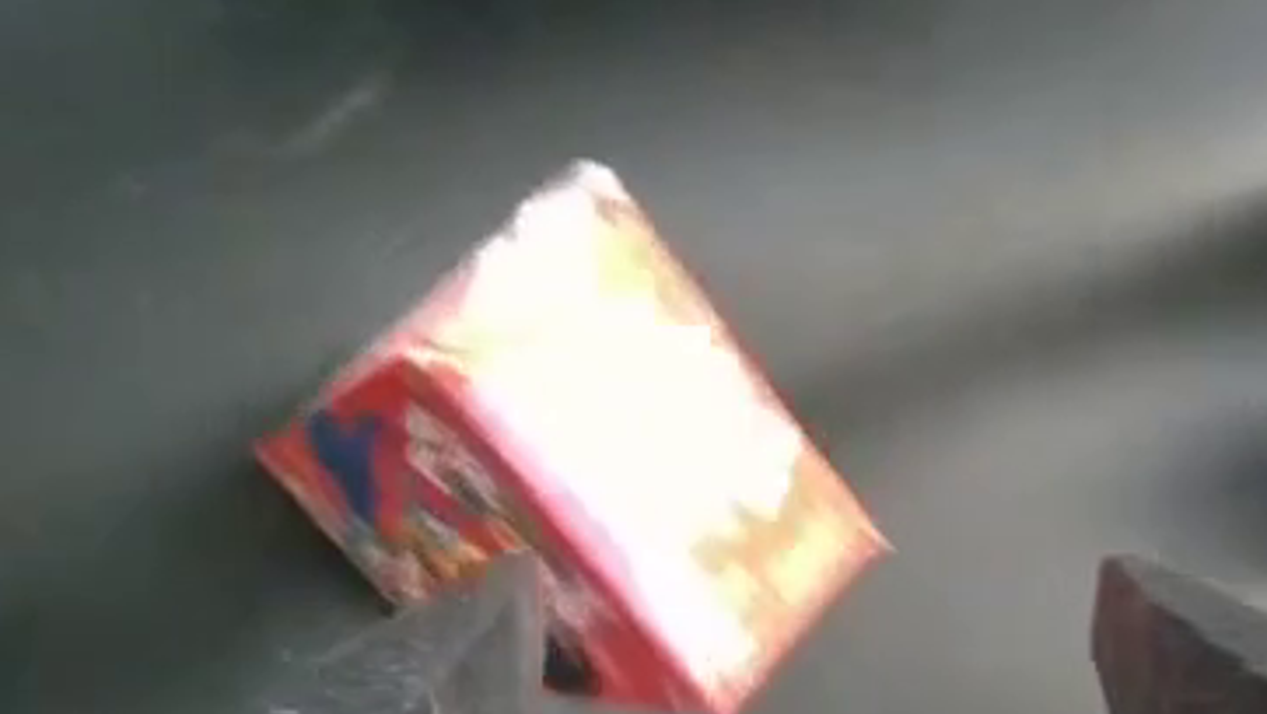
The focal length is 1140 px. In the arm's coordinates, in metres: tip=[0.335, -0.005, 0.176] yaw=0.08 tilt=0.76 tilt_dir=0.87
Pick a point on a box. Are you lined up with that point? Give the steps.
Box: at (589, 432)
Spot straight below the gripper: (338, 595)
Offset right in the image ≈ 0.001 m
Offset up in the image ≈ 0.023 m
Image right, in the arm's axes = (cos(yaw), sin(yaw)) = (cos(0.08), sin(0.08)) = (0.997, 0.080)
Image up, in the arm's axes = (-sin(yaw), cos(yaw)) = (-0.080, 0.997)
Move = offset right × image right + offset up × image up = 0.001 × (0.997, 0.080) + 0.023 × (-0.080, 0.997) = (-0.001, 0.023) m
Goal = tip + move = (0.335, -0.005) + (-0.001, 0.023) = (0.334, 0.018) m
Distance to move = √((-0.001)² + 0.023²) = 0.023 m
Lined up (within 0.02 m)? 0.023 ≥ 0.02, so no
